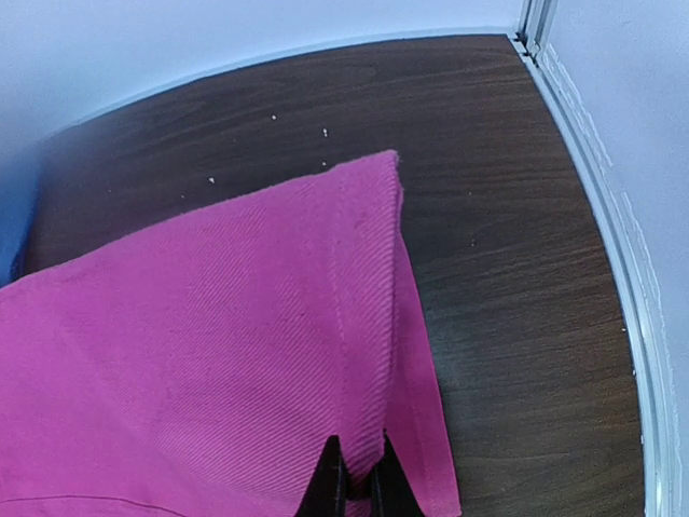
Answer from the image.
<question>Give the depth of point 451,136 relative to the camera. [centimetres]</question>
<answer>29.8 cm</answer>
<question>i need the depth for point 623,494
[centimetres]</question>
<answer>17.1 cm</answer>
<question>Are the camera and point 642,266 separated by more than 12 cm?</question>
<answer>Yes</answer>
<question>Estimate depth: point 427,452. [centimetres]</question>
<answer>20.8 cm</answer>
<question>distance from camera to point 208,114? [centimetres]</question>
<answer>35.5 cm</answer>
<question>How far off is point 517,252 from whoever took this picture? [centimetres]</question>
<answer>25.2 cm</answer>
